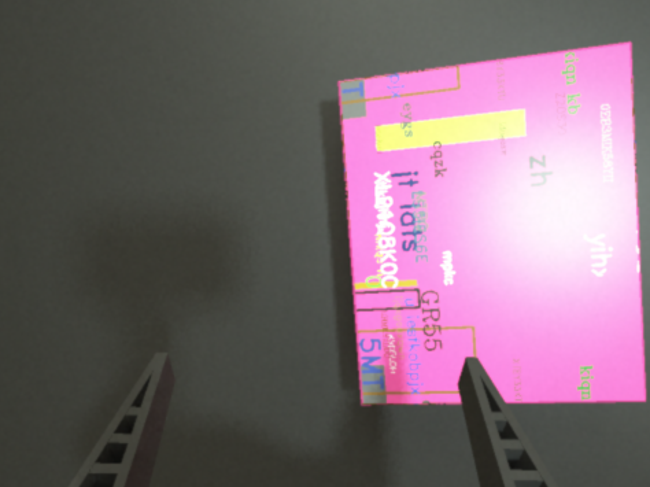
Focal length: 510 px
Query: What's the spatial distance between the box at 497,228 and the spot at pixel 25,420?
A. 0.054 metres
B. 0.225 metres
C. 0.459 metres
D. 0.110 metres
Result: B.
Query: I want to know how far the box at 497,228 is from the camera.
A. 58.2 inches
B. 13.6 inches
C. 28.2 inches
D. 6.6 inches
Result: D.
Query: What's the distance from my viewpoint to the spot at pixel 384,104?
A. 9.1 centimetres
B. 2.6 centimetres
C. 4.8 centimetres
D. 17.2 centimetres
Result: D.
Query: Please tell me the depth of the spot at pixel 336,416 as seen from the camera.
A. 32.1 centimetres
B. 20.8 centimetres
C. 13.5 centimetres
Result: B.
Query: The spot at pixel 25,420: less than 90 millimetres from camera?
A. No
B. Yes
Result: A.
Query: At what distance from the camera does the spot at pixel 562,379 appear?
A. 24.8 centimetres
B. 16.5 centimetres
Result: B.
